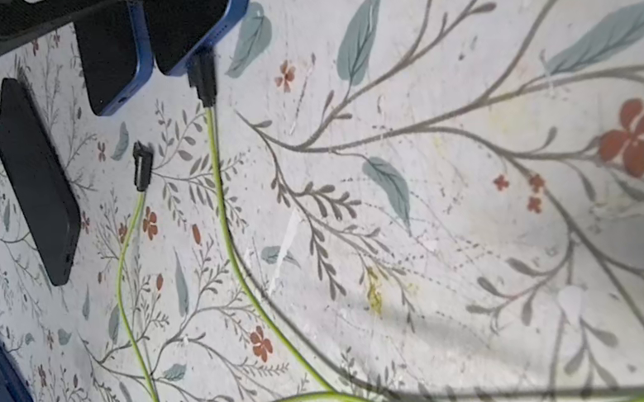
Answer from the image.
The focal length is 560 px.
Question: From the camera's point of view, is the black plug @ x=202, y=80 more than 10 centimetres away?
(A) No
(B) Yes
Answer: B

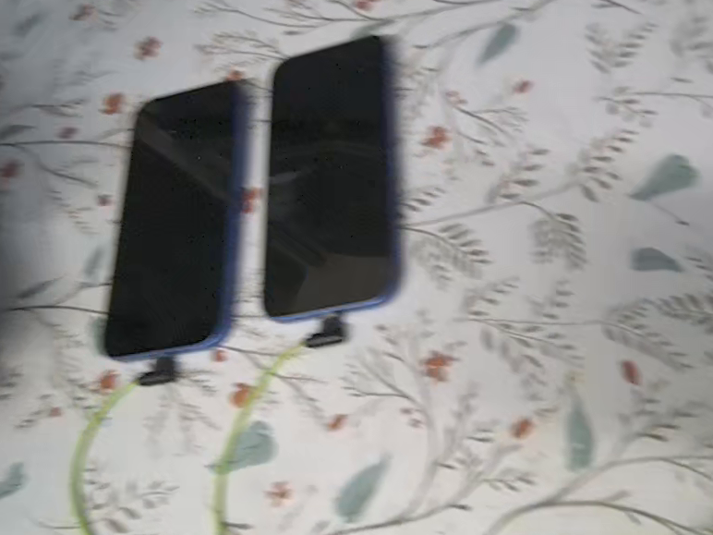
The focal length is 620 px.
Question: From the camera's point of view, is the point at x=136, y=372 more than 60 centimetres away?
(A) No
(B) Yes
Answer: A

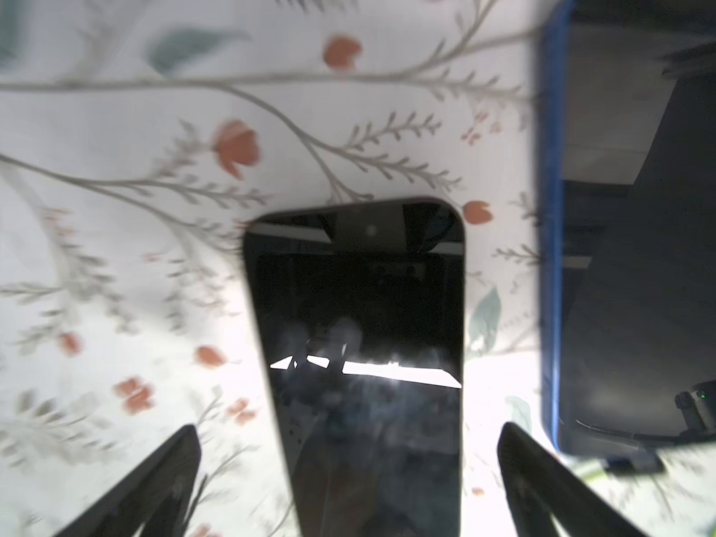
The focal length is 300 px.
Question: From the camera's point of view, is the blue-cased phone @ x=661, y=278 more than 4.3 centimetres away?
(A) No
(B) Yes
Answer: B

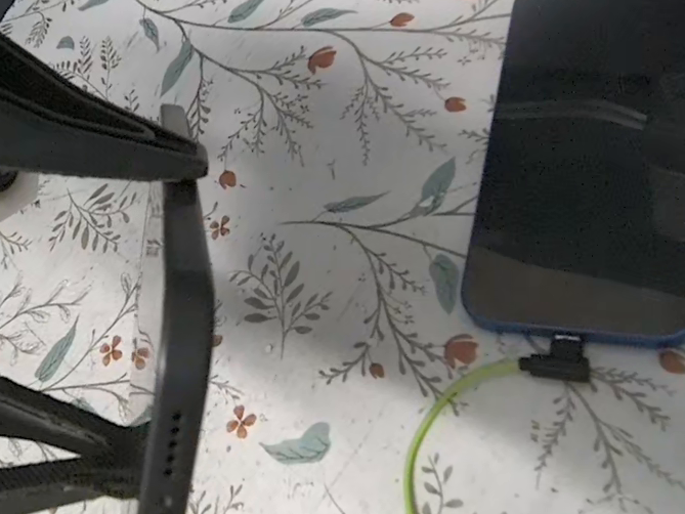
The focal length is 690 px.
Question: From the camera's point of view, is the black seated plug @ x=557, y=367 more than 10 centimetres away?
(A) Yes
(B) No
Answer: A

